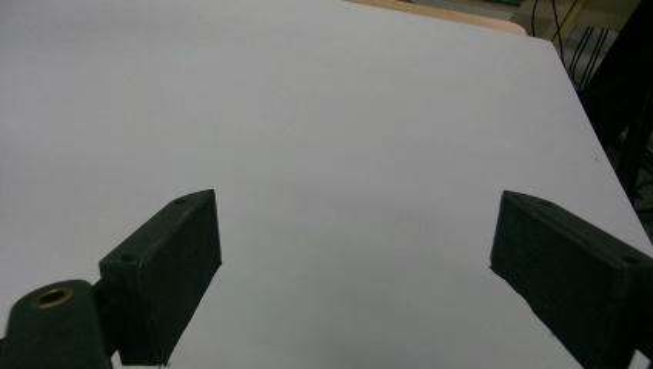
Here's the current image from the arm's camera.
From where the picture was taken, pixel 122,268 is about 0.062 metres away.
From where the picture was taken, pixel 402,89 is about 0.275 metres away.
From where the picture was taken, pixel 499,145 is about 0.237 metres away.
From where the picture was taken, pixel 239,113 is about 0.235 metres away.
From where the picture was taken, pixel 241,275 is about 0.154 metres away.
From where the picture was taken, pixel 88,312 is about 0.056 metres away.
